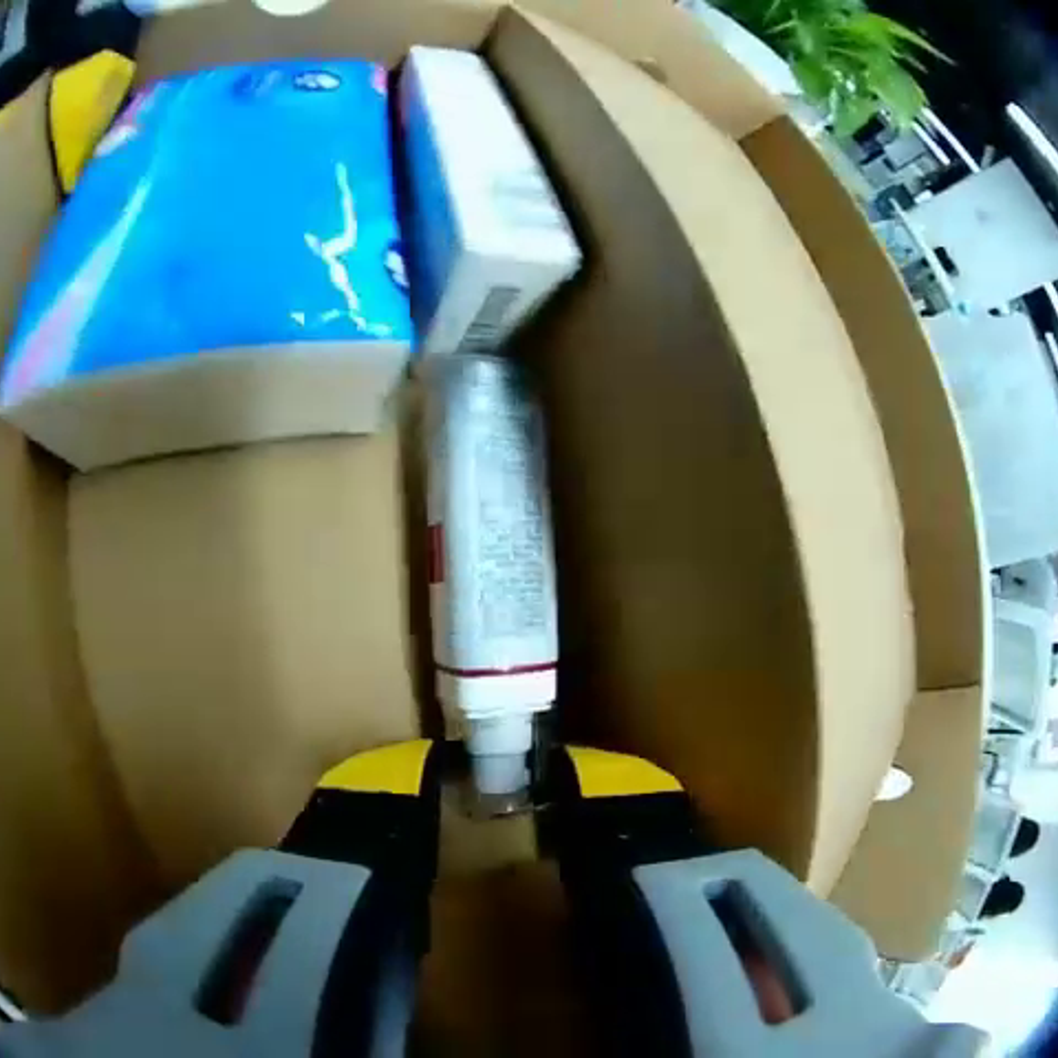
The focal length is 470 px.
Which is further into the scene, the blue tissue pack or the small bottle?
1: the small bottle 2: the blue tissue pack
Answer: 1
Give the 3D distance separating the blue tissue pack located at column 217, row 287 and the white carton located at column 492, row 236.
1: 6 cm 2: 11 cm
Answer: 1
How far should the jaws open to grab the small bottle?
1: 5 cm 2: 3 cm
Answer: 2
In this picture, how far from the camera is the white carton located at column 492, row 236?
1: 4 cm 2: 8 cm
Answer: 2
